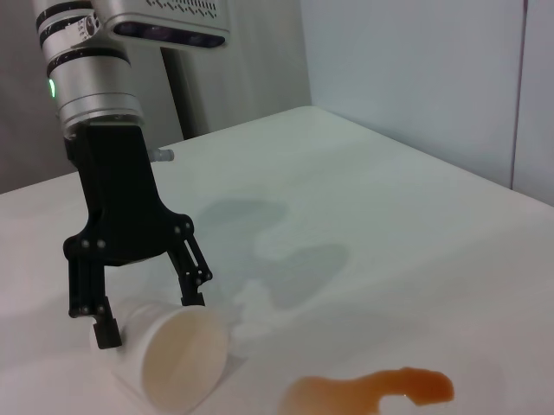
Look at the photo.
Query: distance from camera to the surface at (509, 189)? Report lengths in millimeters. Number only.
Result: 575
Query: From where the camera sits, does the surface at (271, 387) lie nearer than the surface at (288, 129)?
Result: Yes.
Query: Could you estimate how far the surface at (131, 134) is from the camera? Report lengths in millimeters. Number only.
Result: 339
